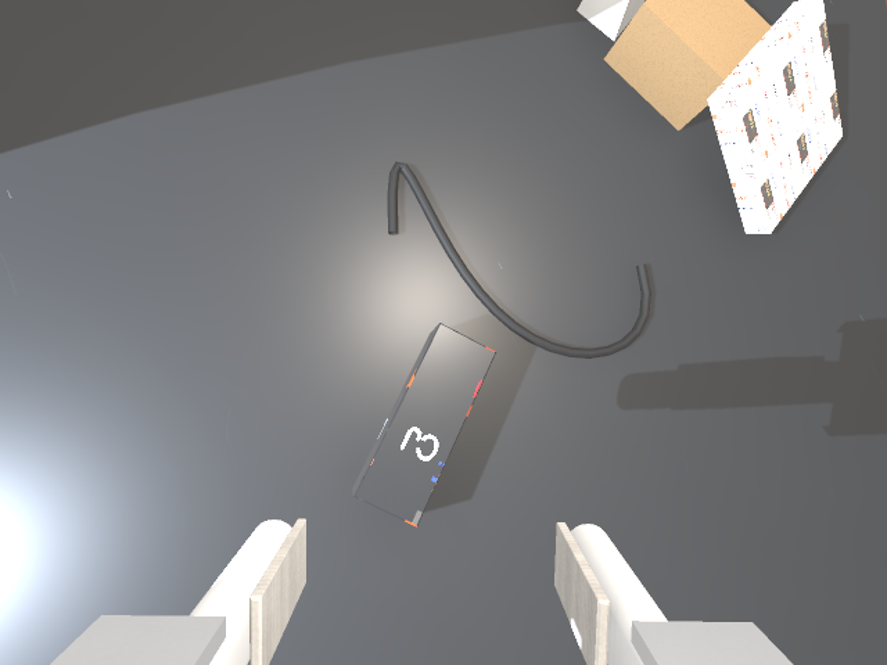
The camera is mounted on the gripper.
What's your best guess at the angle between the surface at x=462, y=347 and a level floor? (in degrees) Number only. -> 0
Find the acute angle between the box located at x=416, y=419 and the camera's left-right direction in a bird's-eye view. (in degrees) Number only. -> 64
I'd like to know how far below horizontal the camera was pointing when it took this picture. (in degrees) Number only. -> 74
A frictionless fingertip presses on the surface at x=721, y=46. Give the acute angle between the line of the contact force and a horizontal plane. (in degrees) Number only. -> 90
